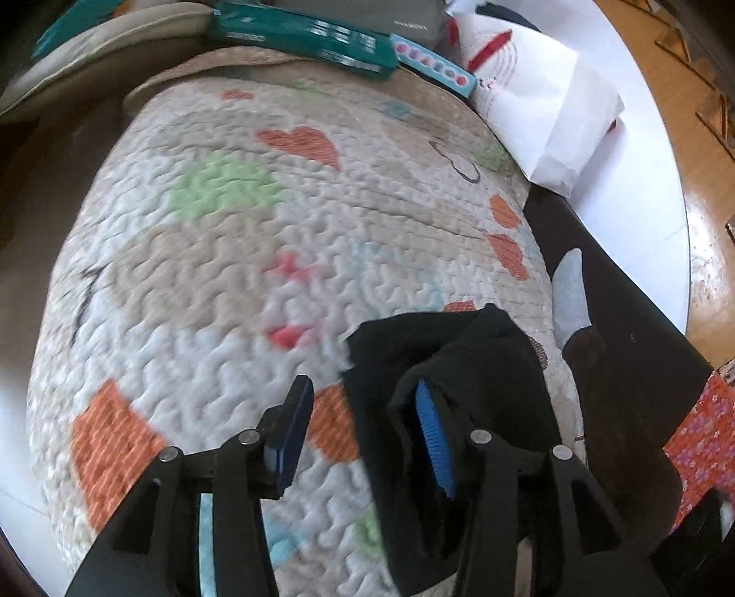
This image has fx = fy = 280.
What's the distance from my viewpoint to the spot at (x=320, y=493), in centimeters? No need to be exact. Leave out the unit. 14
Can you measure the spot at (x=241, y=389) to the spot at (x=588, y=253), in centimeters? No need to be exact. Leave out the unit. 60
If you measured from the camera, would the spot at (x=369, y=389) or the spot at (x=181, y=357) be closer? spot at (x=181, y=357)
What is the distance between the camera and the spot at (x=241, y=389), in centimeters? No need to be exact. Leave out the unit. 15
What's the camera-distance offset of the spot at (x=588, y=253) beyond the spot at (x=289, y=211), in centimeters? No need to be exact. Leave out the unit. 21
